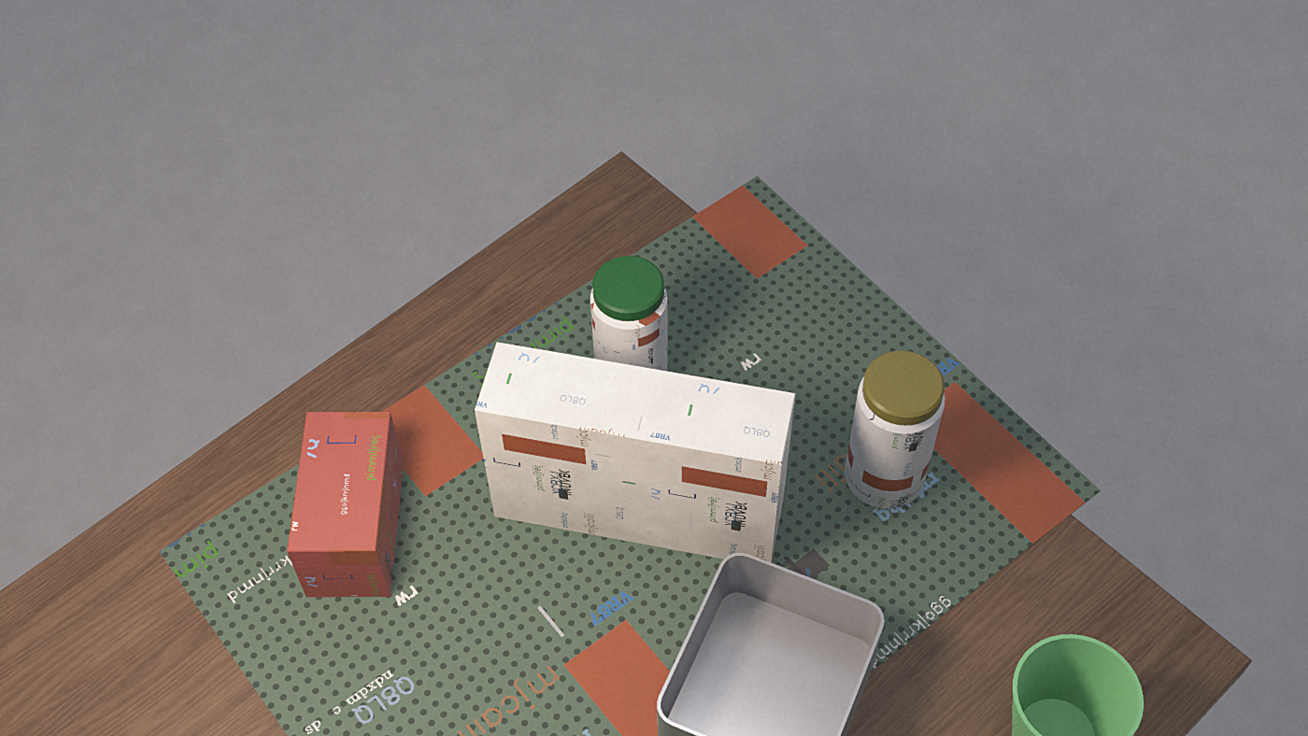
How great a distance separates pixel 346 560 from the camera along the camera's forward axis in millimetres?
1211

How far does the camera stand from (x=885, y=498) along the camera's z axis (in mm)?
1281

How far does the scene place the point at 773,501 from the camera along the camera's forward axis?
3.890ft

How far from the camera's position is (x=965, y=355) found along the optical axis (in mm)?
2357

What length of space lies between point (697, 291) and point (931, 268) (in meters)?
1.09

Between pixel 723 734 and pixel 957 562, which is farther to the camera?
pixel 957 562

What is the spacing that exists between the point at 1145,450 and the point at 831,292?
1011mm

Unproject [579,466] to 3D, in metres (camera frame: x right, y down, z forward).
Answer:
(-0.055, 0.073, 1.204)

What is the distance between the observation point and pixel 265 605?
125.9 centimetres

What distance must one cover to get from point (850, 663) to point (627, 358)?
0.968 feet

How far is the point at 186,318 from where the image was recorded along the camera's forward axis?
2406mm

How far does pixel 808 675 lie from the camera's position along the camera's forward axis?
1.22m

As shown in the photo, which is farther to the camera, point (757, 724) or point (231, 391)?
point (231, 391)

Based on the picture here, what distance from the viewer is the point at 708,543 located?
4.134 ft

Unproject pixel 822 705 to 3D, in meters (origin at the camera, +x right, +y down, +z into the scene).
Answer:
(0.125, 0.249, 1.206)

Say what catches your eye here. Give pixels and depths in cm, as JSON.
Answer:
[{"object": "box", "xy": [347, 504], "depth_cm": 121.9}]

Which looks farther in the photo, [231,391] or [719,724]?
[231,391]

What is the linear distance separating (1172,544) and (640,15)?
1.23m
